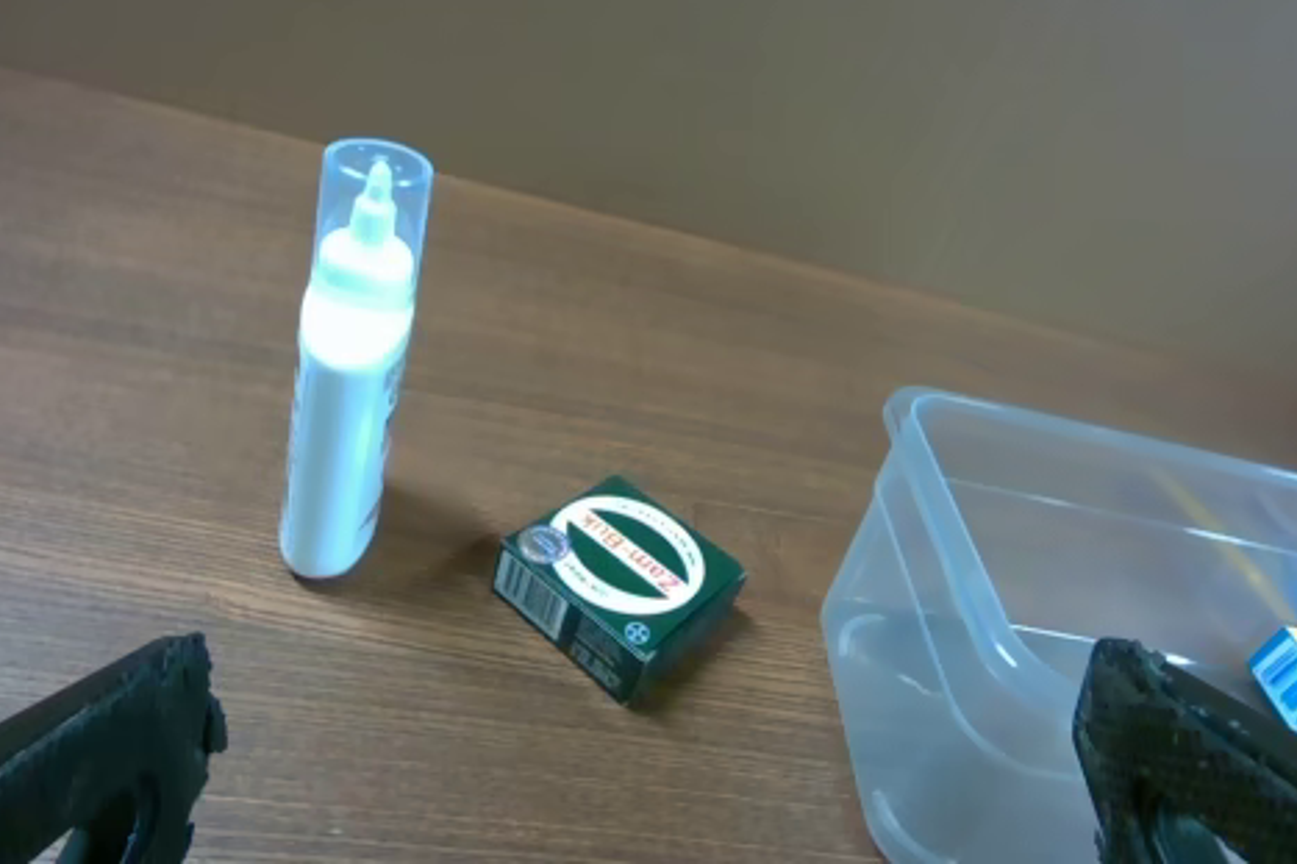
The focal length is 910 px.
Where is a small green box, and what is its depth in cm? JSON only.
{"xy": [615, 582], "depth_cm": 29.7}
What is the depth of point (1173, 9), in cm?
55.0
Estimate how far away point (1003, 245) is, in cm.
63.5
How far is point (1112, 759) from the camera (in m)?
0.088
